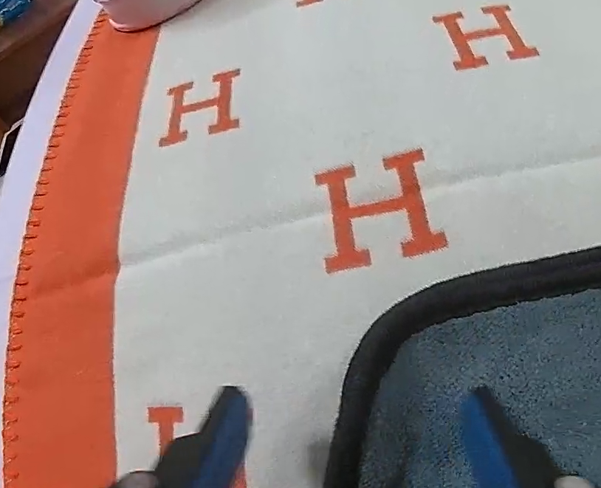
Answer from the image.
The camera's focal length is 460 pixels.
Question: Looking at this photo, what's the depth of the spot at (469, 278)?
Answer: 13.8 cm

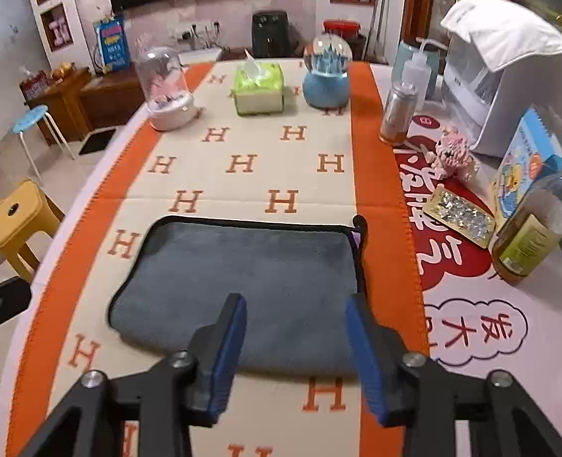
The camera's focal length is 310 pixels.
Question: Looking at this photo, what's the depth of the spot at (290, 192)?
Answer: 45.7 cm

